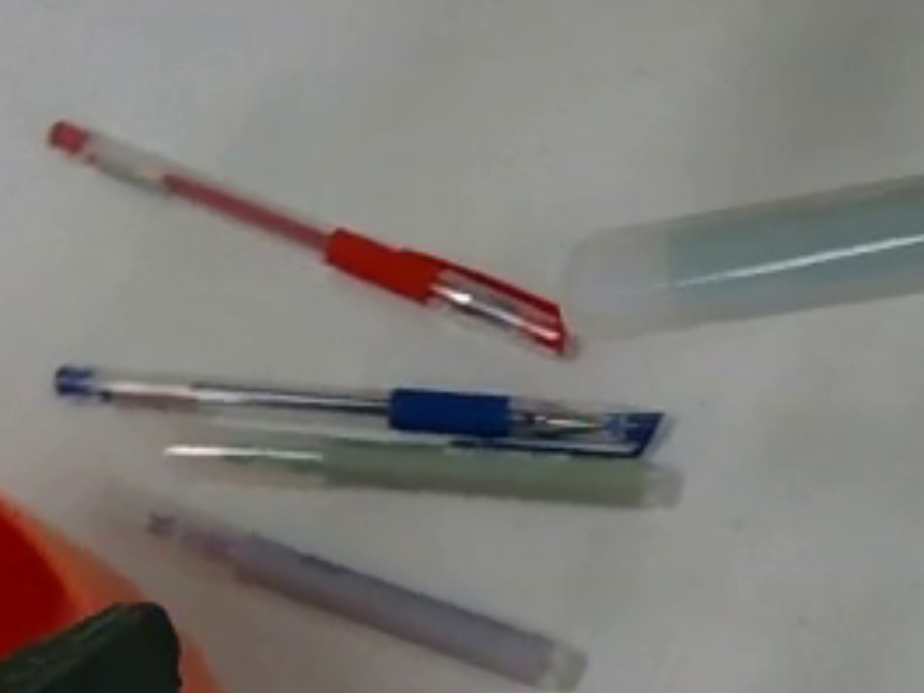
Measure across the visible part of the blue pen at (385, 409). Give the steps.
Physical size ≈ 14.7 cm
Endpoints: (58, 374), (657, 438)
Size in the image = √((657 - 58)² + (438 - 374)²) = 602 px
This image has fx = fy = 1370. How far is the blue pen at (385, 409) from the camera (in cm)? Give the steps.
Depth = focal length × physical size / size in the image = 1370 × 14.7 / 602 = 33.5 cm
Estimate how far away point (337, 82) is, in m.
0.361
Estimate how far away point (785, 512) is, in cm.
32.4
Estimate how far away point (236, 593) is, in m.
0.321
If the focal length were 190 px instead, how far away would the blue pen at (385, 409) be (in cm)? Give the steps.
Depth = focal length × physical size / size in the image = 190 × 14.7 / 602 = 4.6 cm
